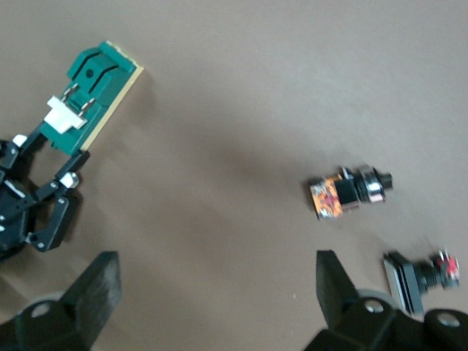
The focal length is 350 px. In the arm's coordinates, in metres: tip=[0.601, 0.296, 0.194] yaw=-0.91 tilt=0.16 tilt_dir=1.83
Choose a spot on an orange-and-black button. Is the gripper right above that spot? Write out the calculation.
Orange-and-black button: at (349, 188)
Spot straight below the gripper: (256, 183)
Offset right in the picture ≈ 0.090 m
Offset up in the picture ≈ 0.002 m
Picture right, in the arm's axes = (cos(yaw), sin(yaw)) = (cos(-0.91), sin(-0.91)) = (0.614, -0.790)
Picture up, in the arm's axes = (-sin(yaw), cos(yaw)) = (0.790, 0.614)
Move = offset right × picture right + offset up × picture up = 0.090 × (0.614, -0.790) + 0.002 × (0.790, 0.614) = (0.057, -0.070) m
Target = tip + move = (0.601, 0.296) + (0.057, -0.070) = (0.658, 0.226) m
Distance to move = √(0.057² + (-0.070)²) = 0.090 m
Lined up (within 0.02 m)? 0.090 ≥ 0.02, so no
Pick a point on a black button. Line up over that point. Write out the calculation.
Black button: at (421, 275)
Spot straight below the gripper: (256, 183)
Offset right in the picture ≈ 0.160 m
Offset up in the picture ≈ -0.085 m
Picture right, in the arm's axes = (cos(yaw), sin(yaw)) = (cos(-0.91), sin(-0.91)) = (0.614, -0.790)
Picture up, in the arm's axes = (-sin(yaw), cos(yaw)) = (0.790, 0.614)
Move = offset right × picture right + offset up × picture up = 0.160 × (0.614, -0.790) + (-0.085) × (0.790, 0.614) = (0.031, -0.179) m
Target = tip + move = (0.601, 0.296) + (0.031, -0.179) = (0.632, 0.117) m
Distance to move = √(0.031² + (-0.179)²) = 0.182 m
Lined up to begin with (within 0.02 m)? 0.182 ≥ 0.02, so no
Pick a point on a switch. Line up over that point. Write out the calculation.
Switch: at (92, 92)
Spot straight below the gripper: (256, 183)
Offset right in the picture ≈ -0.154 m
Offset up in the picture ≈ 0.095 m
Picture right, in the arm's axes = (cos(yaw), sin(yaw)) = (cos(-0.91), sin(-0.91)) = (0.614, -0.790)
Picture up, in the arm's axes = (-sin(yaw), cos(yaw)) = (0.790, 0.614)
Move = offset right × picture right + offset up × picture up = -0.154 × (0.614, -0.790) + 0.095 × (0.790, 0.614) = (-0.020, 0.180) m
Target = tip + move = (0.601, 0.296) + (-0.020, 0.180) = (0.581, 0.476) m
Distance to move = √((-0.020)² + 0.180²) = 0.181 m
Lined up to begin with (within 0.02 m)? 0.181 ≥ 0.02, so no
